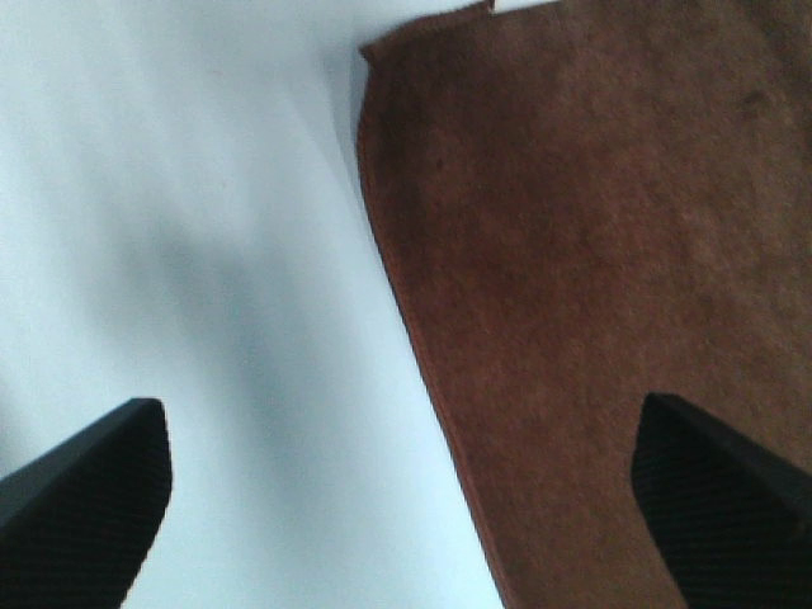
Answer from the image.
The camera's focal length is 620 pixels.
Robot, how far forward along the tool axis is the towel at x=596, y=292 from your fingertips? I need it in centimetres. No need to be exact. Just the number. 10
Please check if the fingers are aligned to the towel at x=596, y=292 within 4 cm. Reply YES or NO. NO
